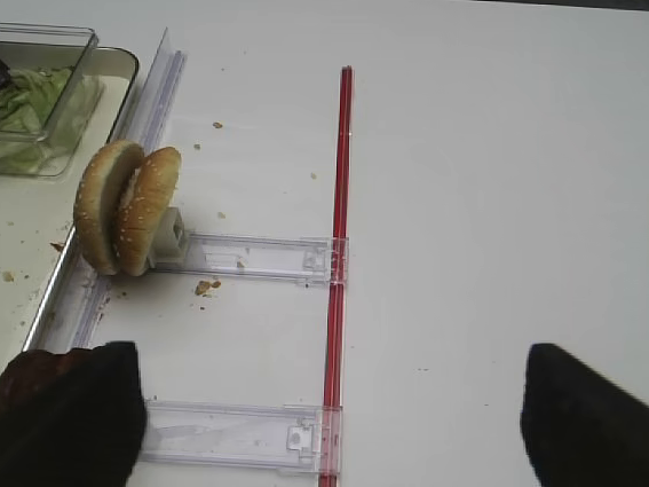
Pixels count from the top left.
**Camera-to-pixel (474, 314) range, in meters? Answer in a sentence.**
I'd estimate 0.389 m.

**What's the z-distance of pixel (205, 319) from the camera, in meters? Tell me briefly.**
0.379 m.

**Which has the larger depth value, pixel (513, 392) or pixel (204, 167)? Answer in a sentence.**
The more distant is pixel (204, 167).

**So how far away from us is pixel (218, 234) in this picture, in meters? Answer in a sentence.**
It's 0.421 m away.

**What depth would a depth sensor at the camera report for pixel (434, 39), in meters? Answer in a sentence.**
The camera is 0.581 m from pixel (434, 39).

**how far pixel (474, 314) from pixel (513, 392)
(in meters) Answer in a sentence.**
It's about 0.058 m.

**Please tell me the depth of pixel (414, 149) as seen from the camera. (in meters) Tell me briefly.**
About 0.484 m.

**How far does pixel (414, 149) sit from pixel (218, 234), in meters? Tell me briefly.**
Roughly 0.186 m.

